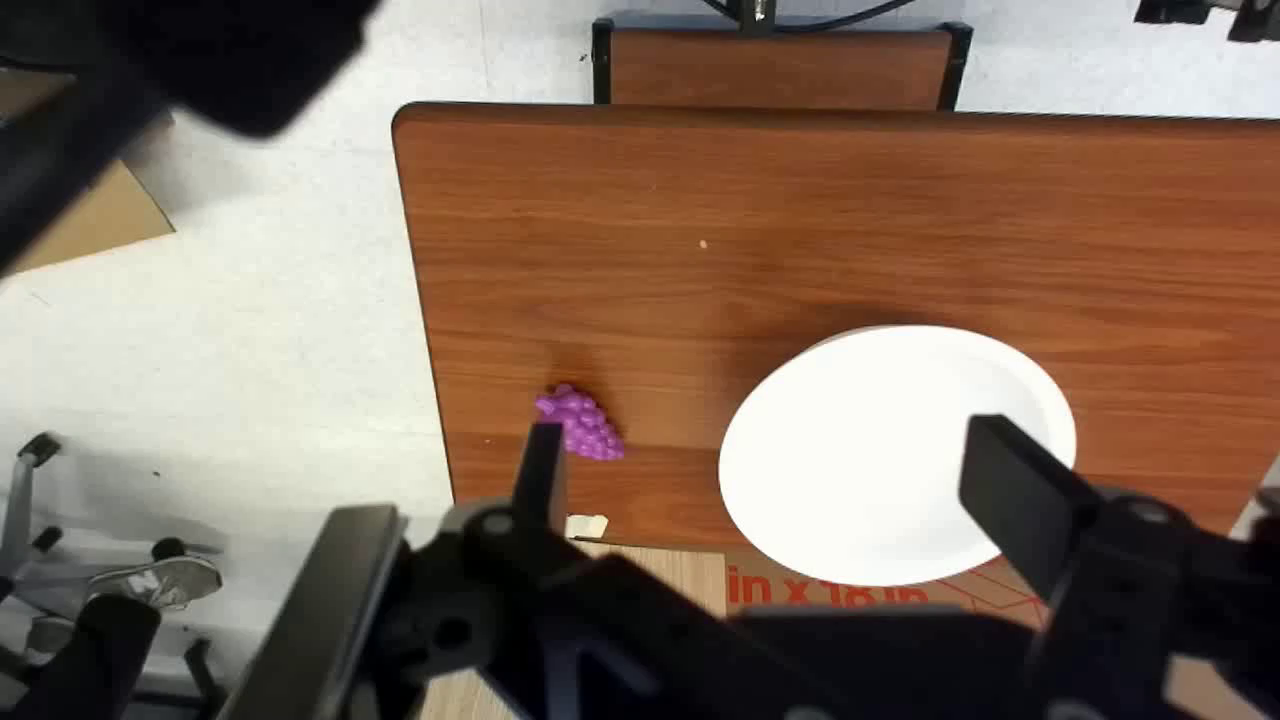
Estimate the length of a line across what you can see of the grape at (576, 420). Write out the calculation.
Real size ≈ 7.1 cm
Edge pixels: (548, 390), (613, 460)
Size in pixels = sqrt((613 - 548)^2 + (460 - 390)^2) = 96 px
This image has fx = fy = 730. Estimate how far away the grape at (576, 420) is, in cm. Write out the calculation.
Distance from the camera = focal length * real size / size in pixels = 730 * 7.1 / 96 = 54.0 cm
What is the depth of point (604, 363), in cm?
51.5
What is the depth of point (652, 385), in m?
0.522
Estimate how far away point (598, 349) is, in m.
0.508
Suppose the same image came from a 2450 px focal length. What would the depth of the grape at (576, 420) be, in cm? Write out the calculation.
Distance from the camera = focal length * real size / size in pixels = 2450 * 7.1 / 96 = 181.2 cm
